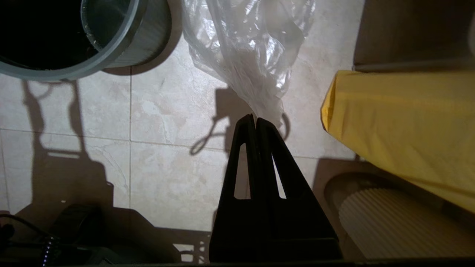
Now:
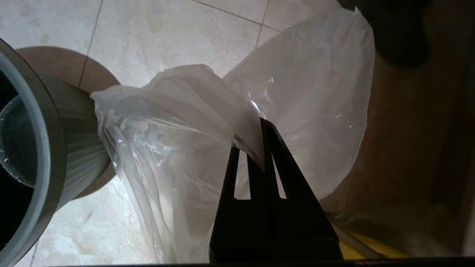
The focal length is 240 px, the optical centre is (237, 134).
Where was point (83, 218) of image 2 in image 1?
[158, 86]
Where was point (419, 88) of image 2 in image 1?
out of view
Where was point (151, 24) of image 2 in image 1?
out of view
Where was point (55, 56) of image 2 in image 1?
out of view
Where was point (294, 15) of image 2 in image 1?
out of view
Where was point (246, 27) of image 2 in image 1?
out of view
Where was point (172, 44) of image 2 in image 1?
out of view
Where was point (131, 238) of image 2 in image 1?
[197, 99]
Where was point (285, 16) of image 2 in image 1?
out of view
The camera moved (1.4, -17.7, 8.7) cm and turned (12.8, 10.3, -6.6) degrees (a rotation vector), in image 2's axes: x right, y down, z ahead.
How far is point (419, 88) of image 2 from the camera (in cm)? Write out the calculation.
Same point in image 1: out of view, so can't triangulate
Estimated depth ≈ 52.1 cm
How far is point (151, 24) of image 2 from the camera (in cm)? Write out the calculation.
Same point in image 1: out of view, so can't triangulate
Estimated depth ≈ 43.9 cm
